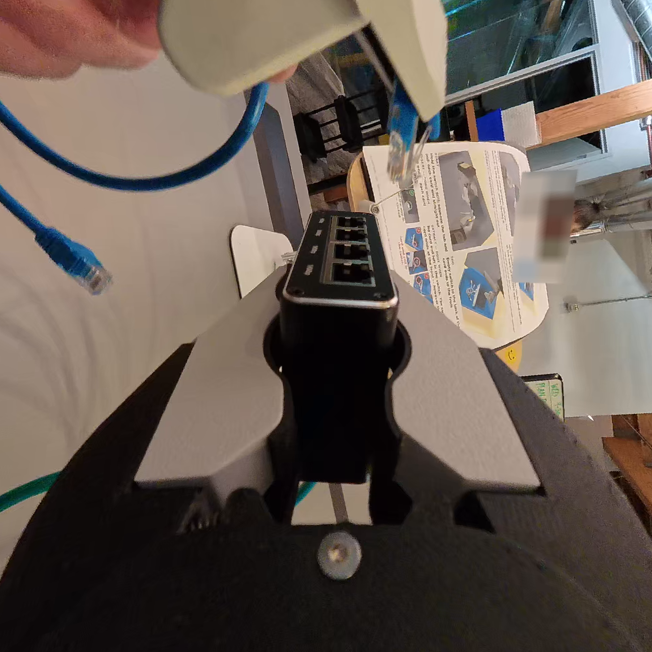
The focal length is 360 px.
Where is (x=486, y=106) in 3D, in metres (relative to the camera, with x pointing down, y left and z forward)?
(-2.278, -1.673, 3.562)

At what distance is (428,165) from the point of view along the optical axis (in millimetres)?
440

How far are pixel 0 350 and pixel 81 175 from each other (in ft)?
0.410

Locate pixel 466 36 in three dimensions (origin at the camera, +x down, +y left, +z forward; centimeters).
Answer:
(-300.5, -146.8, 354.3)

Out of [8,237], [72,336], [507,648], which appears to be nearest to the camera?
[507,648]

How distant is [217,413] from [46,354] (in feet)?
0.741

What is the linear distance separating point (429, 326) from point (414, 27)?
0.071m

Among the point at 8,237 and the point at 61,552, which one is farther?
the point at 8,237

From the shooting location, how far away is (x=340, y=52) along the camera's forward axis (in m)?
3.930

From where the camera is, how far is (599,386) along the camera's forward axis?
4181 mm

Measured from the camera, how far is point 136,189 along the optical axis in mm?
163

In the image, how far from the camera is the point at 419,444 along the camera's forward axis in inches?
2.72

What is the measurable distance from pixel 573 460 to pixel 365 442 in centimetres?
4.7

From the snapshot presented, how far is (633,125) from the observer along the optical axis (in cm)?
308.9

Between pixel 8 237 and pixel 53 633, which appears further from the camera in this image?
pixel 8 237

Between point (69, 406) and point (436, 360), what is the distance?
257 millimetres

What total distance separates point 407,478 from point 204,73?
105 mm

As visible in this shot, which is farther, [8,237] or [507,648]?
[8,237]

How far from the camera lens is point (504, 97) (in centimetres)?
348.7

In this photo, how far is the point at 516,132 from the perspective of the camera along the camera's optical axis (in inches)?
57.19

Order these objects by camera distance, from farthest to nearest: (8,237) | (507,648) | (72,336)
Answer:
(72,336) > (8,237) > (507,648)

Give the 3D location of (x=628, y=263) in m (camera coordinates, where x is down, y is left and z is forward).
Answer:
(-0.688, -3.340, 3.823)

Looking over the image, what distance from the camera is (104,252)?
285 mm
